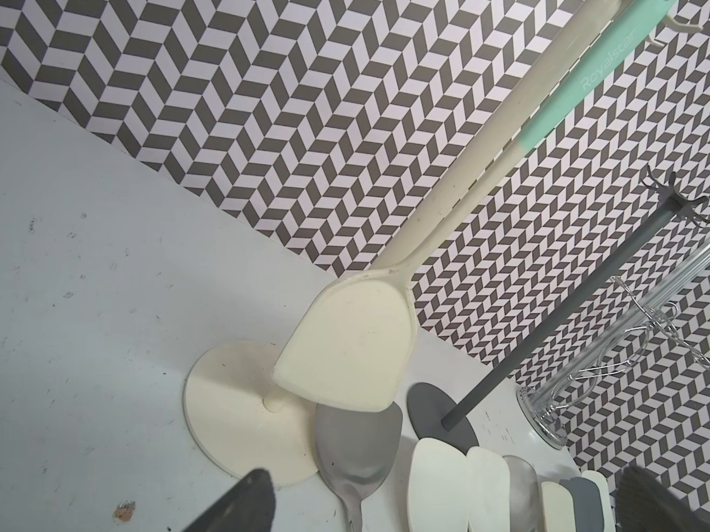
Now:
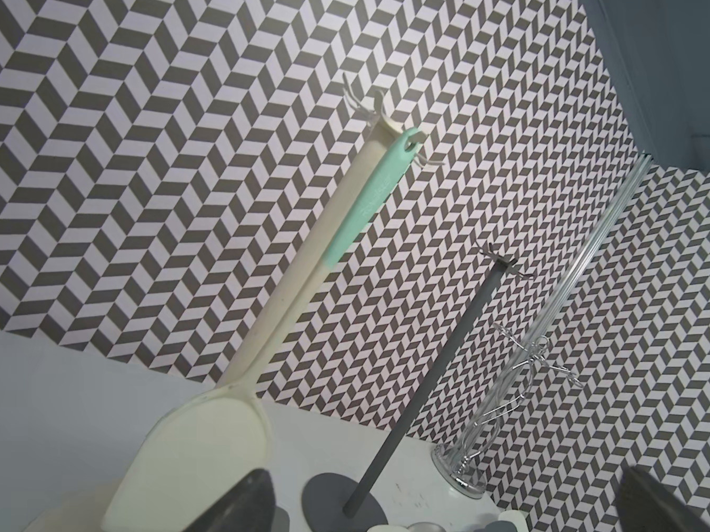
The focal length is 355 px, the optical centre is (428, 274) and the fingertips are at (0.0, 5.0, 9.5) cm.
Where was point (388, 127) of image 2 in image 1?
out of view
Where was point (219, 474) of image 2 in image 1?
[369, 357]
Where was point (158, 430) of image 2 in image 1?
[323, 297]
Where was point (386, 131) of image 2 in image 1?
out of view
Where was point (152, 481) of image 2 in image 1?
[313, 346]
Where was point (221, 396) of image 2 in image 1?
[380, 279]
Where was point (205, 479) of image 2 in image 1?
[356, 358]
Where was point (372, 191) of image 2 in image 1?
[602, 55]
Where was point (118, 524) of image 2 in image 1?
[283, 377]
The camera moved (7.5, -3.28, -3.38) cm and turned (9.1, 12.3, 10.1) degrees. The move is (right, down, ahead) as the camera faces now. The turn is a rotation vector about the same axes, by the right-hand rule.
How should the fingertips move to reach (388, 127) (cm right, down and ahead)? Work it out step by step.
Match in image 1: out of view, so can't triangulate
Depth ≈ 26.5 cm
Right of the camera ≈ -3.0 cm
Down from the camera ≈ -10.4 cm
From the fingertips = (right, down, depth) - fingertips = (-3.0, -10.4, 26.5) - (0.0, 5.0, 9.5) = (-3.0, -15.4, 17.0) cm
Between the fingers? no
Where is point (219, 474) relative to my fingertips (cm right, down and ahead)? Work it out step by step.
Match in image 1: (369, 357)
Lens distortion: small
Without the rotation = (369, 357) rotated by (-9.1, -12.3, -10.1) degrees = (304, 444)
Disparity in x = 304 - 219 = 85 px
Pixels from centre = 304 - 428 = -124 px
Depth = (focal length · move right - pixels from centre · move ahead) / disparity = (355 · 7.5 - (-124) · (-3.38)) / 85 = (2662.5 - 419.12) / 85 = 2243.38 / 85 = 26.4 cm
Right of the camera ≈ -15.7 cm
Down from the camera ≈ 14.0 cm
From the fingertips = (right, down, depth) - fingertips = (-15.7, 14.0, 26.4) - (0.0, 5.0, 9.5) = (-15.7, 9.0, 16.9) cm
Between the fingers? no
